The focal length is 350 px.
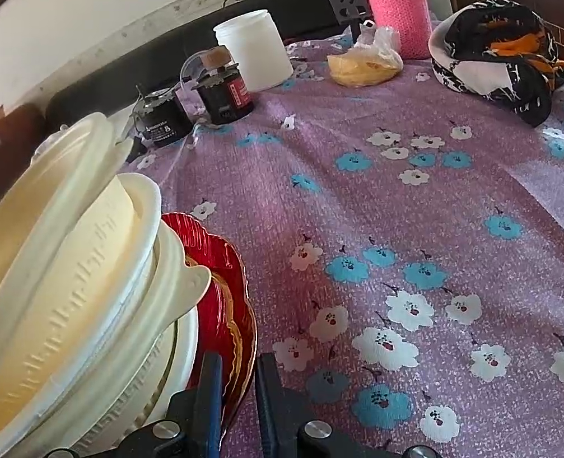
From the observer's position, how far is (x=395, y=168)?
0.794 ft

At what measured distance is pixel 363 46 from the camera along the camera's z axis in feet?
1.279

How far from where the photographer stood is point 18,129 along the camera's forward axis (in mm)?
1355

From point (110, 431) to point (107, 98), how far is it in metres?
1.686

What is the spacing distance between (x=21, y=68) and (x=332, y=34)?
5.488ft

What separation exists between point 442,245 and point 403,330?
2.32 inches

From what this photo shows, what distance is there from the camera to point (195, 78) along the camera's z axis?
0.419 m

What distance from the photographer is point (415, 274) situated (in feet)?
0.558

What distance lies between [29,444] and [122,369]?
3.4 centimetres

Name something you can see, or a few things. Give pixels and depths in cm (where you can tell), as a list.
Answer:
- black patterned cloth [499,48]
- white jar [254,46]: 42.0 cm

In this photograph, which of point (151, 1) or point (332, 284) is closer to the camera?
point (332, 284)

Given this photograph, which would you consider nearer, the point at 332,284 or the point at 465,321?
the point at 465,321

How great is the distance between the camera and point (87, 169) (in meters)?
0.079

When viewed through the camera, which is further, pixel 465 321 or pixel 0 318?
pixel 465 321

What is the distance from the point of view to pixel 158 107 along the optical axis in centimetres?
39.7

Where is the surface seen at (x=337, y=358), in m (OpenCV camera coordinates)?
(0.026, 0.057, 0.145)

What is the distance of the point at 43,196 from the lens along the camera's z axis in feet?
0.450

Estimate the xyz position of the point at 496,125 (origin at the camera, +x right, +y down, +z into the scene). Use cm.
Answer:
(19.0, -9.5, 25.0)
